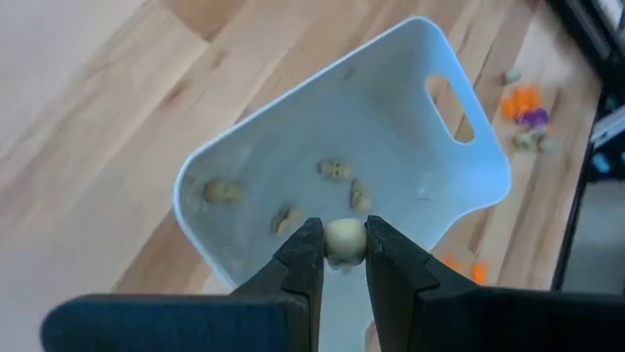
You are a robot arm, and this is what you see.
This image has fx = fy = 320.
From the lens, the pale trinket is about 95 millimeters away.
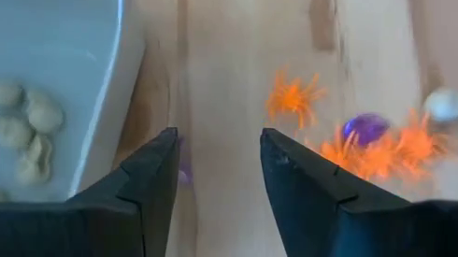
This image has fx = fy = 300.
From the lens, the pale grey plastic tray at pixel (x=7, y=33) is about 168 millimeters away.
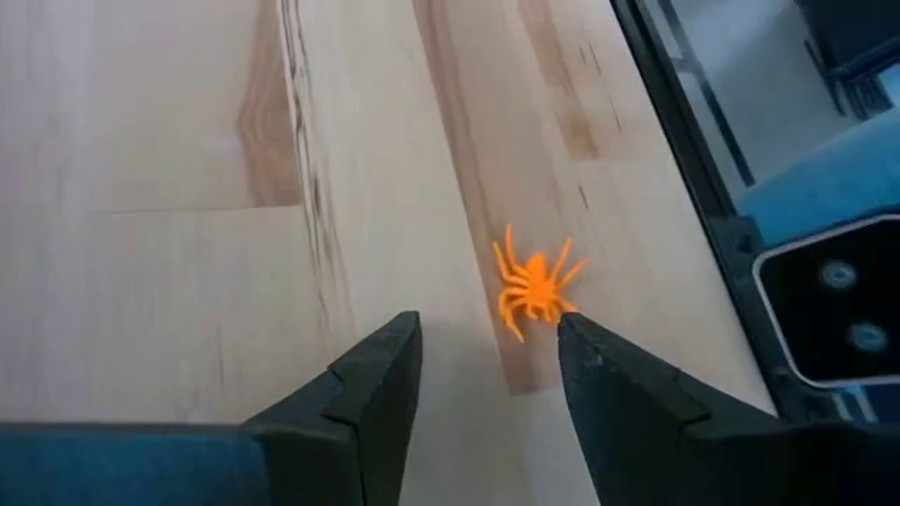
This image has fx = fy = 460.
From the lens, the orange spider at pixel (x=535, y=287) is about 129 millimeters away.
